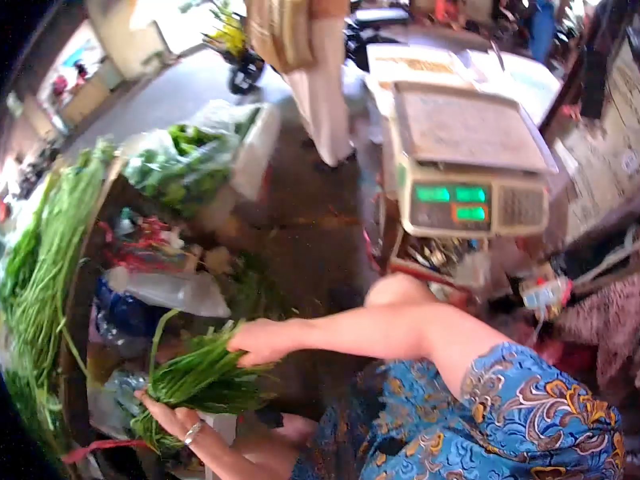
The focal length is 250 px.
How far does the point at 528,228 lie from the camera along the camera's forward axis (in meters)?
0.344

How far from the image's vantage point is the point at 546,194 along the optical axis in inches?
12.71

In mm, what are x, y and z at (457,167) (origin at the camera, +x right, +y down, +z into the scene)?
(227, -124, 354)

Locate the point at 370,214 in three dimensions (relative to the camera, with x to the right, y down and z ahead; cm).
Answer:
(22.3, -11.6, 107.9)

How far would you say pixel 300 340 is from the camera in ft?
1.110

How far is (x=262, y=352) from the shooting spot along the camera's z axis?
0.352m

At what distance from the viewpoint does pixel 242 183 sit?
0.874 m

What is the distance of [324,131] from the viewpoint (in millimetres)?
915

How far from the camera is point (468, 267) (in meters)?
0.524

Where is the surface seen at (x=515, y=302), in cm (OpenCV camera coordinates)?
(55.4, 18.2, 52.3)

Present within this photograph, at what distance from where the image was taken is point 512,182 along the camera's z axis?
33.5 centimetres

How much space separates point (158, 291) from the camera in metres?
0.562
